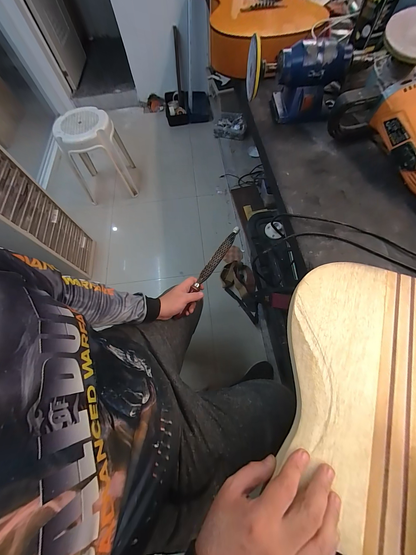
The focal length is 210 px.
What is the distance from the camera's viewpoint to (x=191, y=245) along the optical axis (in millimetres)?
1517

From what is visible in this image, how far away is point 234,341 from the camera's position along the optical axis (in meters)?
1.119

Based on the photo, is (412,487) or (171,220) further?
(171,220)

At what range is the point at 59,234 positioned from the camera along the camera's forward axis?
3.401 feet

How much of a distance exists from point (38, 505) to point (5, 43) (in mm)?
2501

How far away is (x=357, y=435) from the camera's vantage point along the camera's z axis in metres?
0.282

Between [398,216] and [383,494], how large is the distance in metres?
0.487

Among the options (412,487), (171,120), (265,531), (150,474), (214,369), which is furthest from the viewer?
(171,120)

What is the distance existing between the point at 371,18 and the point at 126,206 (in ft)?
4.704

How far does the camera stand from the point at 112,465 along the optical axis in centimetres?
23.4

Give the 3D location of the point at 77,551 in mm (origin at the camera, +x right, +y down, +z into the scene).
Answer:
(-103, 215, 168)

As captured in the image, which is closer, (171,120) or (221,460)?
(221,460)

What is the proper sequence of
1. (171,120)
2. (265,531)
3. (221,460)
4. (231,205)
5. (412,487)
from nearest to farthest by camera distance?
(265,531), (412,487), (221,460), (231,205), (171,120)

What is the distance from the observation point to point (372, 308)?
344mm

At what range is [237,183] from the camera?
1508mm

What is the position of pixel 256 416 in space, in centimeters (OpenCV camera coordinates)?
(10.6, 30.7, 47.0)

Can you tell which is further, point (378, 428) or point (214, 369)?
point (214, 369)

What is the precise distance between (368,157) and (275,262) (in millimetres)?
425

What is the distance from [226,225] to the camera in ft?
4.655

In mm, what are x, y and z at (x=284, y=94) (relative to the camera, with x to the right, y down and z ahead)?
(218, -528, 596)

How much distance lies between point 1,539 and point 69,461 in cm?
5.5

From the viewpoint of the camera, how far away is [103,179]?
5.311 ft

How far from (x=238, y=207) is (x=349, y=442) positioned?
133.3 centimetres
